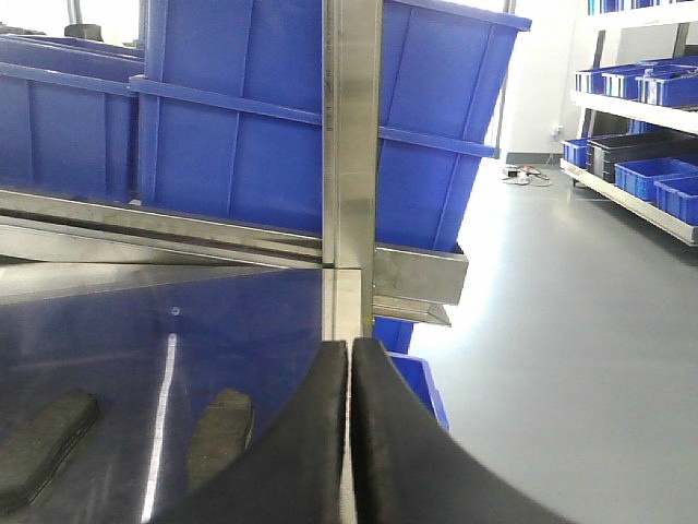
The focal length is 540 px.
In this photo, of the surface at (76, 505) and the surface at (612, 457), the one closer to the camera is the surface at (76, 505).
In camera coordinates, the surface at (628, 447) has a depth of 161.3 cm.
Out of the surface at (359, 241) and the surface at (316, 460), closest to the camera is the surface at (316, 460).
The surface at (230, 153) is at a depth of 71.0 cm.
